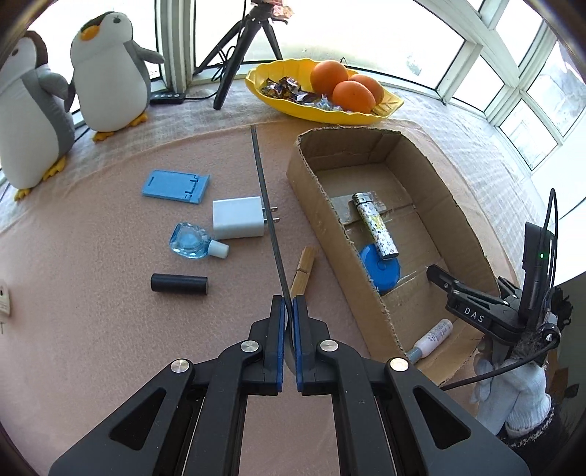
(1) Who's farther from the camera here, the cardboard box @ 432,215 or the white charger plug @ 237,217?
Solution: the cardboard box
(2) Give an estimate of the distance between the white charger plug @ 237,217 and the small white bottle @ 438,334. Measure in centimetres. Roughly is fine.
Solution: 23 cm
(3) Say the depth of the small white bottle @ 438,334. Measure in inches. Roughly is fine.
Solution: 7 in
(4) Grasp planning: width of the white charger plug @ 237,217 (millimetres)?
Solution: 46 mm
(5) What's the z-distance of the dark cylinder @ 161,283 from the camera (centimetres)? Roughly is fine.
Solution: 17 cm
